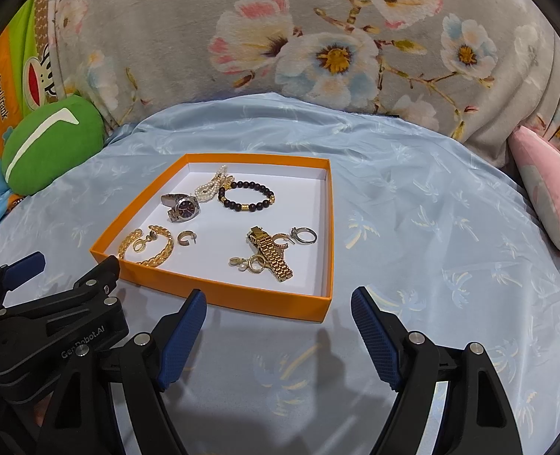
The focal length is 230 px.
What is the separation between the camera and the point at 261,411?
3.99 inches

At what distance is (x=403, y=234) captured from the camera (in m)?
0.215

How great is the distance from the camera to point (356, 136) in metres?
0.370

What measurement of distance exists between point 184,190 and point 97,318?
236 millimetres

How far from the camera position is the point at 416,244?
0.666ft

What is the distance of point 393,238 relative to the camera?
21.3 cm

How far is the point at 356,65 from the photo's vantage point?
36.5cm

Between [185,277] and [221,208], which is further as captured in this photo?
[221,208]

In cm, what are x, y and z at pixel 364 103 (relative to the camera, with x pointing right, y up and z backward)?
(18.8, 27.9, -43.8)

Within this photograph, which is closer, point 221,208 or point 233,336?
point 233,336

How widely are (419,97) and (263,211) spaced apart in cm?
45.4

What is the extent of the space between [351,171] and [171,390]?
332 millimetres

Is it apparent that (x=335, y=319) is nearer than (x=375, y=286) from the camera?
Yes

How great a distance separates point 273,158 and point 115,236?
0.214 metres

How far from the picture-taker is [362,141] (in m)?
0.364

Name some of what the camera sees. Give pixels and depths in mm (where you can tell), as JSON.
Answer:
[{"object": "silver watch", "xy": [181, 206], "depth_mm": 229}, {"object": "orange tray", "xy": [248, 302], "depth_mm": 147}, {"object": "pink pillow", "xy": [544, 184]}, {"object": "gold link watch", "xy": [272, 254], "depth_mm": 190}, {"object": "gold rope bangle", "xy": [149, 247]}, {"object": "grey plush blanket", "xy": [314, 50], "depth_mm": 354}]

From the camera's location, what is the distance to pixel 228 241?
0.213 metres

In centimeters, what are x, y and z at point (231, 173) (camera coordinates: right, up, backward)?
(-6.9, 7.7, -31.5)
